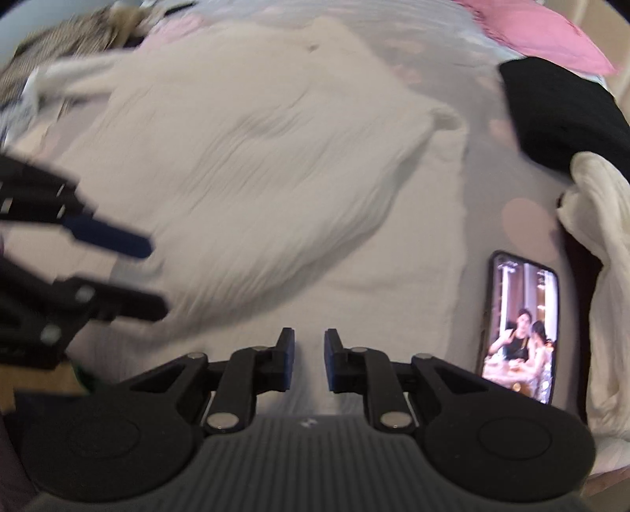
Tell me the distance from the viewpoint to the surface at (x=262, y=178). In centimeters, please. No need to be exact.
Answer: About 24 centimeters
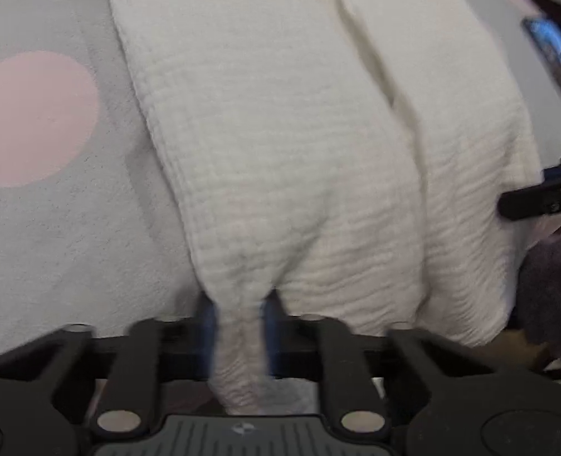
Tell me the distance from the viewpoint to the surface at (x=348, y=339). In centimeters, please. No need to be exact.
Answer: About 10 centimeters
